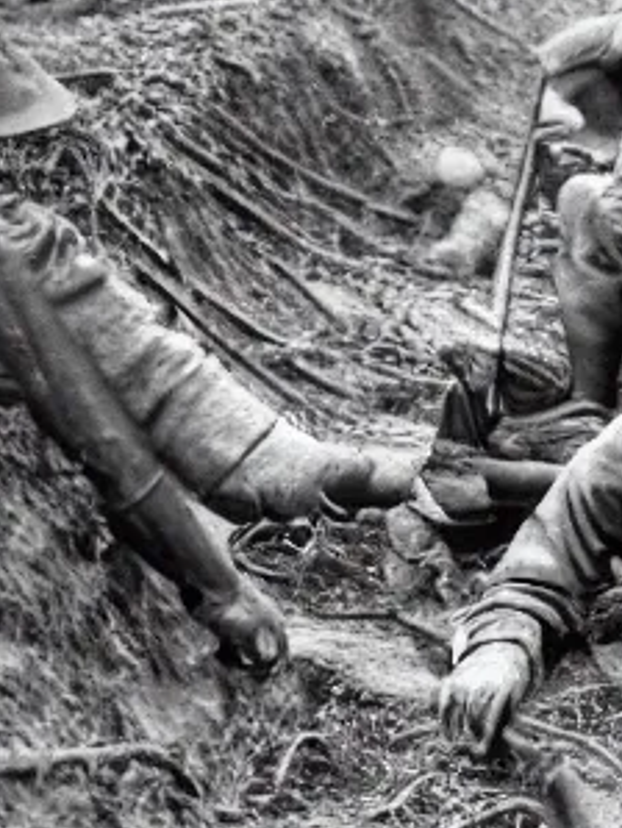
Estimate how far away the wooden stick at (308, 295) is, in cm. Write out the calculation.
Endpoints: (270, 257), (347, 328)
Physical span ~ 37.2 cm
Apparent span = sqrt((347 - 270)**2 + (328 - 257)**2) = 105 px
Focal length ~ 2350 px
Depth = focal length * physical span / apparent span = 2350 * 37.2 / 105 = 832.6 cm
